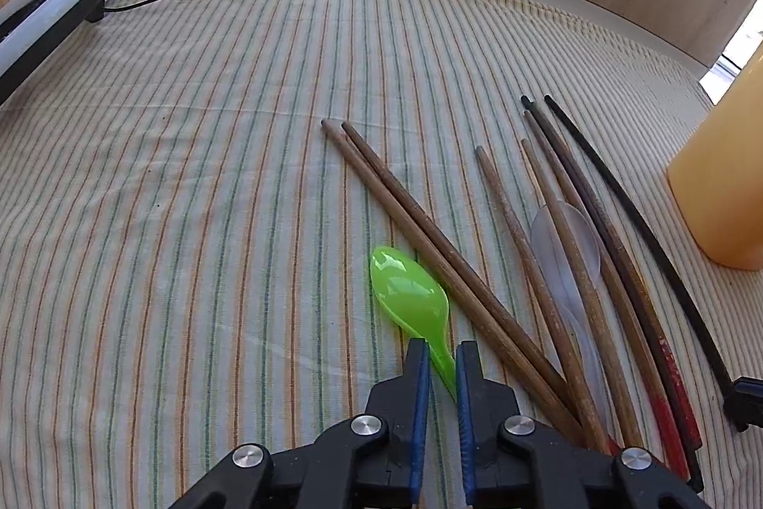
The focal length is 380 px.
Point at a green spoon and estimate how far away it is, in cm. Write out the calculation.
Pixel: (412, 298)
Edges: (405, 330), (447, 297)
Span in the image = sqrt((447 - 405)**2 + (330 - 297)**2) = 53 px
Physical span ~ 1.9 cm
Depth = focal length * physical span / span in the image = 380 * 1.9 / 53 = 13.6 cm
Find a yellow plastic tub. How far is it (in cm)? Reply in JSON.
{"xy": [754, 198], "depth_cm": 16.7}
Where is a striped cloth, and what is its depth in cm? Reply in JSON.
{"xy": [161, 240], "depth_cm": 11.7}
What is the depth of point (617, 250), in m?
0.18
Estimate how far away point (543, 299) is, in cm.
14.5
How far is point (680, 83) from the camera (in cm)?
38.9
